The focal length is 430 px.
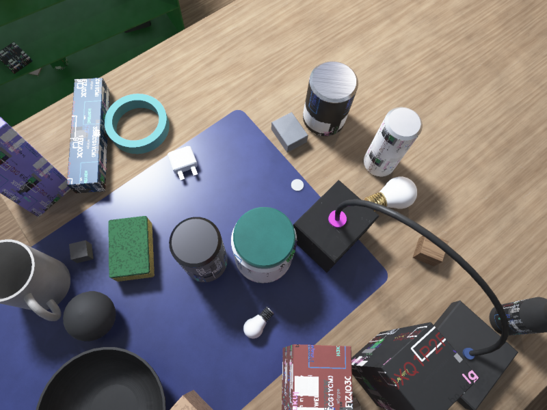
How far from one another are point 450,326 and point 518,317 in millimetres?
86

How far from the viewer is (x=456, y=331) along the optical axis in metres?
0.598

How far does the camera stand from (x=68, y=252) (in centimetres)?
64.9

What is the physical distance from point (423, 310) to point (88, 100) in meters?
0.624

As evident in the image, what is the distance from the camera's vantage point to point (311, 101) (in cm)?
65.9

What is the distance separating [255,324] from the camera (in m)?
0.597

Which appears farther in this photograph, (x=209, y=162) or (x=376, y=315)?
(x=209, y=162)

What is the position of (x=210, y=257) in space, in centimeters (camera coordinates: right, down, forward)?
(-7.9, 6.6, 53.1)

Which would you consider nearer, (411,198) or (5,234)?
(411,198)

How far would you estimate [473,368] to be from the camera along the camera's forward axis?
0.583 metres

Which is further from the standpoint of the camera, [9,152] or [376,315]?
[376,315]

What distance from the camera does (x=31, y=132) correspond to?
71.5cm

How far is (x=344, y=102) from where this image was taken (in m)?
0.635

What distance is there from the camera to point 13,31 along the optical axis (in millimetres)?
1516

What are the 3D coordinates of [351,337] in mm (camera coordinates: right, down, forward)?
(113, 193, 622)

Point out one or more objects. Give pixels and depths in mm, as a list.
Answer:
- can [392, 141]: 597 mm
- bulb [396, 193]: 652 mm
- block [289, 132]: 703 mm
- ball [89, 316]: 557 mm

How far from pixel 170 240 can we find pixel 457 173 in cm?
48.2

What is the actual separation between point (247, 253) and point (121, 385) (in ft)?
0.851
